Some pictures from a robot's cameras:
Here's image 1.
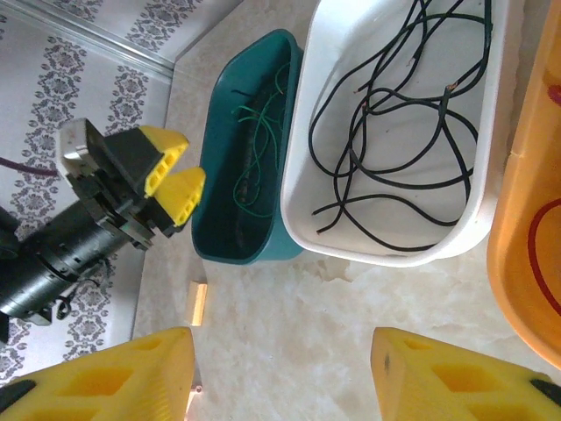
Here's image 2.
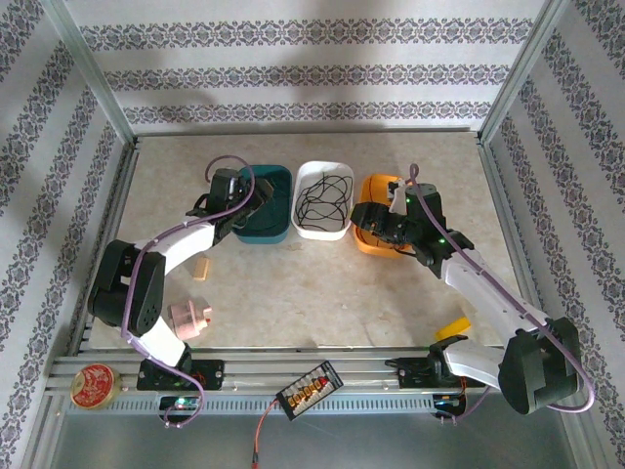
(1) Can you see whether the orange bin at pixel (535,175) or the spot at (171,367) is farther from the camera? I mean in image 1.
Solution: the orange bin at pixel (535,175)
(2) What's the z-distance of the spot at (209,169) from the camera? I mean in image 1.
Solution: 43.5cm
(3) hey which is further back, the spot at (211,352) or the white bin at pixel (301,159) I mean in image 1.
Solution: the spot at (211,352)
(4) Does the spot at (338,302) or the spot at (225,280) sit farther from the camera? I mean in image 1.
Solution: the spot at (225,280)
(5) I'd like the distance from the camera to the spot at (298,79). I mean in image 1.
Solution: 31.6cm
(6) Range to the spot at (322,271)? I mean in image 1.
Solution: 33.7cm
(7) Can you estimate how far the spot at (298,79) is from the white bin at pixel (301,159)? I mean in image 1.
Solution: 7.6cm
